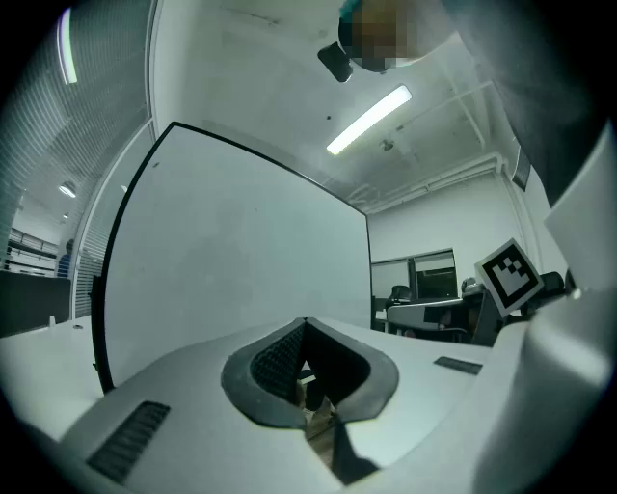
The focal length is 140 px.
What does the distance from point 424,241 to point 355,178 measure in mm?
1747

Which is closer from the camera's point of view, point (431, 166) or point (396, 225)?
point (431, 166)

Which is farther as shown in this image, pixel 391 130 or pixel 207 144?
pixel 391 130

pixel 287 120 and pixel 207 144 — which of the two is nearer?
pixel 207 144

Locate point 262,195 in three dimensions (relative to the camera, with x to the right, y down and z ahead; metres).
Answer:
(-0.161, -0.180, 0.489)

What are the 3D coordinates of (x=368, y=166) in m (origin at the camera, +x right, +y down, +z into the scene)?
(1.050, -1.382, 2.233)

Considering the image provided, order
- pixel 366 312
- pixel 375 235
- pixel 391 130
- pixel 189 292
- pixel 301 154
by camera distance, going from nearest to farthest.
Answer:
1. pixel 189 292
2. pixel 366 312
3. pixel 391 130
4. pixel 301 154
5. pixel 375 235

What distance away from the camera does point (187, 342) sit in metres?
0.258

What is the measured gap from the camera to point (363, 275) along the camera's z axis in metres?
0.768

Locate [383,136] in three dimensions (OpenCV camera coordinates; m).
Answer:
(1.125, -1.644, 1.735)

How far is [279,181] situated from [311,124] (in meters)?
2.033

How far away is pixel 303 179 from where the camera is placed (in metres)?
0.636

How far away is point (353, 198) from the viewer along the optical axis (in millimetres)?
2910

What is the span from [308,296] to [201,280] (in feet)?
1.159

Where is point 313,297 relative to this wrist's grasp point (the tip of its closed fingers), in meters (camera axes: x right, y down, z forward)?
(0.013, 0.140, 0.417)

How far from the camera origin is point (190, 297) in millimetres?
294

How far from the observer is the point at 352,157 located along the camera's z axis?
216.0cm

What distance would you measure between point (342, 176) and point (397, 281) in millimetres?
2242

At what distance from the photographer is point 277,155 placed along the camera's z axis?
2.239 m

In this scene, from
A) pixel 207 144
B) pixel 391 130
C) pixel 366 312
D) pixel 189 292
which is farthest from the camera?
pixel 391 130

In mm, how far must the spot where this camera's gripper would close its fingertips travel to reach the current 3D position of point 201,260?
363

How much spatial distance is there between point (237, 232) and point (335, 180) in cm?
262.7

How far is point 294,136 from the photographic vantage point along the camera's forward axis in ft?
6.511

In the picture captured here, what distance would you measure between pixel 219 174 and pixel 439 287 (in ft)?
9.961

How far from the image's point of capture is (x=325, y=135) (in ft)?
6.376

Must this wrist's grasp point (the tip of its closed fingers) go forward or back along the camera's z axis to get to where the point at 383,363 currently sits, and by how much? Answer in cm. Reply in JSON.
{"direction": "back", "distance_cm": 6.1}

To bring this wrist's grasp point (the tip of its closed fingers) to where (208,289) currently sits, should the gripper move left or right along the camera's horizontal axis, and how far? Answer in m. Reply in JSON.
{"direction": "left", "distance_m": 0.265}
